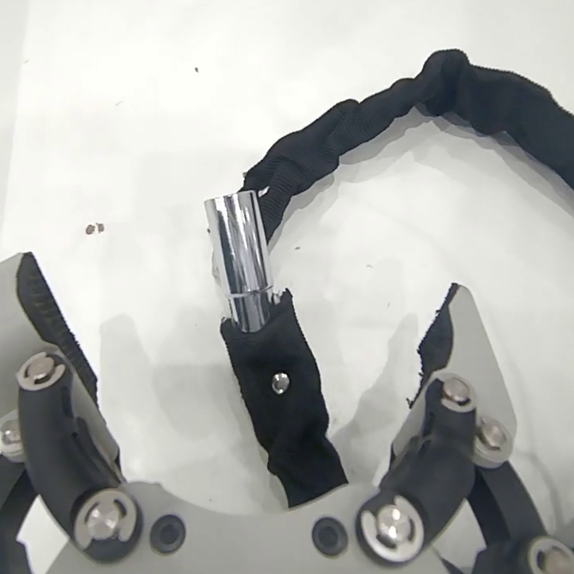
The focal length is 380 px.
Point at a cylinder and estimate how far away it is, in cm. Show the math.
Pixel: (236, 233)
Edge pixels: (230, 195), (253, 331)
Size in the image = sqrt((253 - 230)^2 + (331 - 195)^2) = 138 px
Actual size: about 4.7 cm
Depth = focal length * actual size / size in the image = 380 * 4.7 / 138 = 12.9 cm
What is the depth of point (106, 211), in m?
0.18
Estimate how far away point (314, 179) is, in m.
0.16
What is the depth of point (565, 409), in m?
0.13
